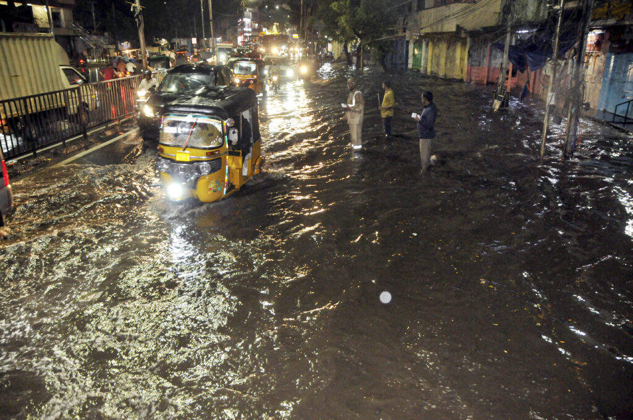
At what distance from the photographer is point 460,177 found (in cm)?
1077

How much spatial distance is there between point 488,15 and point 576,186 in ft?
79.8

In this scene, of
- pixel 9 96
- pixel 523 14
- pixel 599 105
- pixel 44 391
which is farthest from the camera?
pixel 523 14

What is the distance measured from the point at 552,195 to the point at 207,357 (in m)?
8.00

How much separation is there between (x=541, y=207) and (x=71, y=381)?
328 inches

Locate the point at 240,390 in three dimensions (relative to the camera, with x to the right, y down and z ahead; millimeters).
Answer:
(-720, 1718, 4328)

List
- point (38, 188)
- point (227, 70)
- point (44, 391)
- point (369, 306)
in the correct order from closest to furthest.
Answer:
point (44, 391)
point (369, 306)
point (38, 188)
point (227, 70)

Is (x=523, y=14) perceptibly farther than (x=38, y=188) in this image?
Yes

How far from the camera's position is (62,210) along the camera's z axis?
8680 millimetres

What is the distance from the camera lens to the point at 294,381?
445cm

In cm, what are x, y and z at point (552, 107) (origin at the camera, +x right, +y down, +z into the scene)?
(609, -265, 1173)

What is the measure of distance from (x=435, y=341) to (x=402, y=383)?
2.69ft

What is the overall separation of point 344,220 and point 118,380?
15.9ft

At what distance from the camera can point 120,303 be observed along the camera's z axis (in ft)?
18.8

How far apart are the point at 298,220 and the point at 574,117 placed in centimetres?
810

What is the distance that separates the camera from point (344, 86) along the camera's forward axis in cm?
3153

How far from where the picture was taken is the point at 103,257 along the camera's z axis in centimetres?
691

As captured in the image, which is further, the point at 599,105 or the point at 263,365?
the point at 599,105

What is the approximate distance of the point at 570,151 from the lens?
1222 centimetres

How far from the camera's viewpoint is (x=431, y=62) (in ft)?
137

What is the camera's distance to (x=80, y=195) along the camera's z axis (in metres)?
9.45

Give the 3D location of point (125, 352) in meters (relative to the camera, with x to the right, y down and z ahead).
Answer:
(-2.03, 1.52, 4.84)

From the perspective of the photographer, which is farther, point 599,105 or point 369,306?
point 599,105
